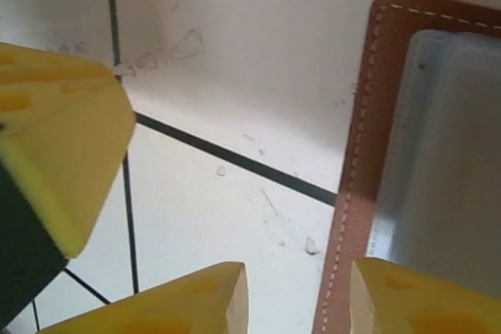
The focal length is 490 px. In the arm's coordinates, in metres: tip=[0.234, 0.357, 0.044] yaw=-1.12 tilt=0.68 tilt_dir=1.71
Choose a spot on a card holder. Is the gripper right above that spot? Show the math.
Card holder: at (368, 175)
Spot straight below the gripper: (359, 235)
Gap right in the picture ≈ 0.002 m
Gap up in the picture ≈ 0.016 m
Picture right, in the arm's axes = (cos(yaw), sin(yaw)) = (cos(-1.12), sin(-1.12)) = (0.436, -0.900)
Picture up, in the arm's axes = (-sin(yaw), cos(yaw)) = (0.900, 0.436)
Move = gap right × picture right + gap up × picture up = 0.002 × (0.436, -0.900) + 0.016 × (0.900, 0.436) = (0.015, 0.005) m
Target = tip + move = (0.234, 0.357) + (0.015, 0.005) = (0.249, 0.362) m
Distance to move = √(0.015² + 0.005²) = 0.016 m
Lined up (within 0.02 m)? 0.016 < 0.02, so yes
